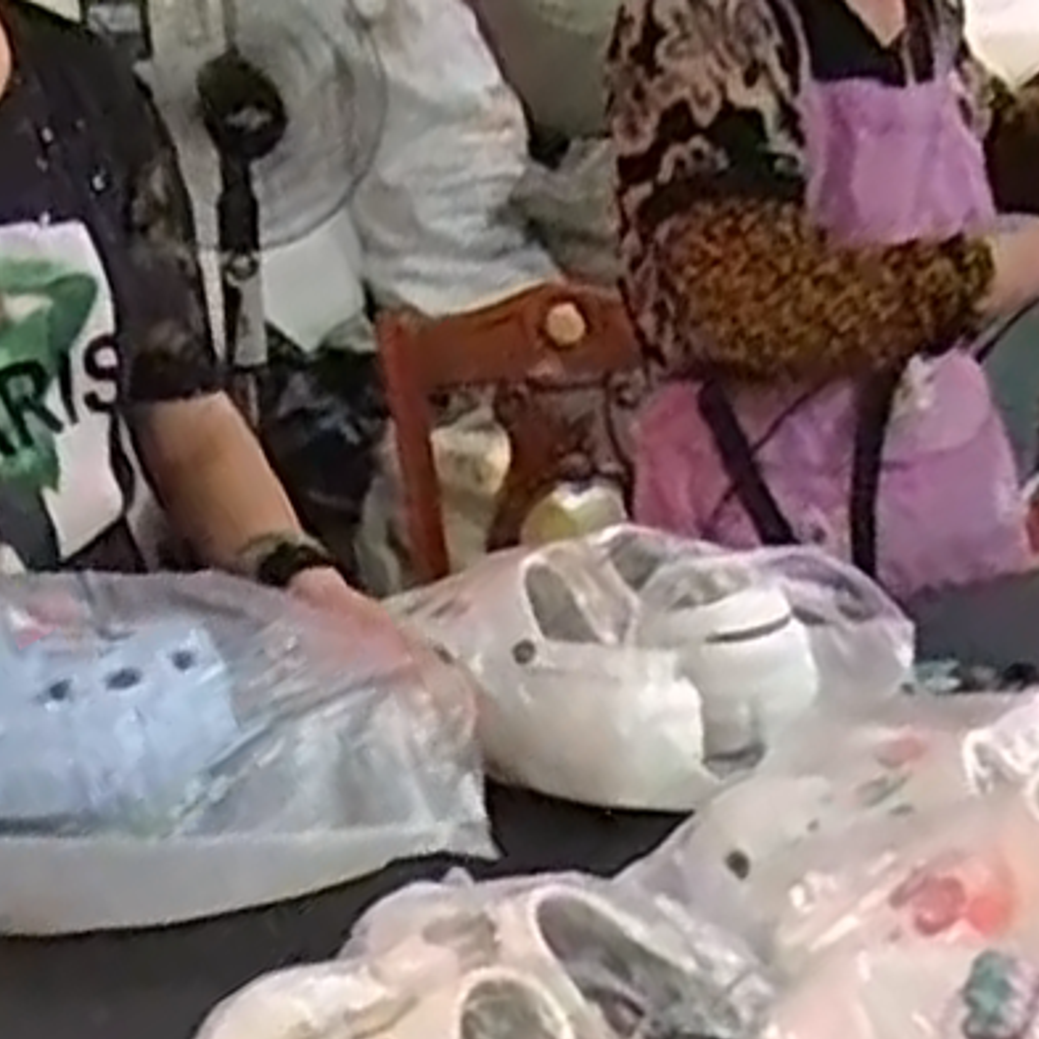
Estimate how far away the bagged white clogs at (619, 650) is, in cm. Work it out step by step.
Endpoints: (395, 614), (906, 617)
Actual size ≈ 31.8 cm
Size in pixels = √((906 - 395)² + (617 - 614)²) = 511 px
Focal length ≈ 1810 px
Distance from the camera = focal length · actual size / size in pixels = 1810 · 31.8 / 511 = 112.6 cm
